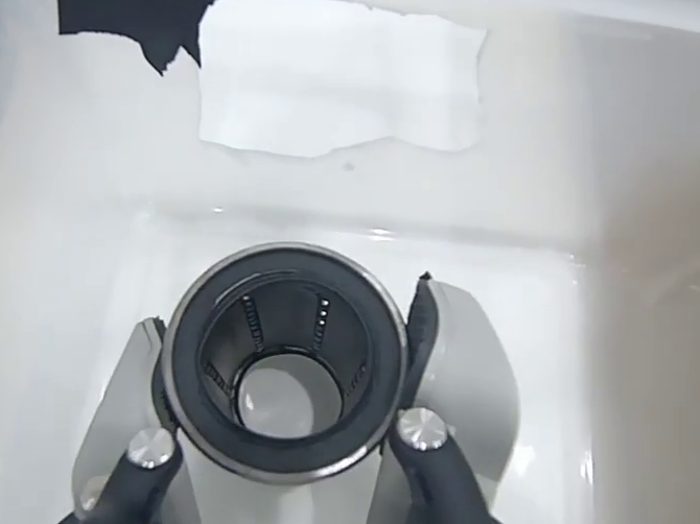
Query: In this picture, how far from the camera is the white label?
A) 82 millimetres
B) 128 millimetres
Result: B
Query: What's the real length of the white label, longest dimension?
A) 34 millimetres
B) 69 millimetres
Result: B
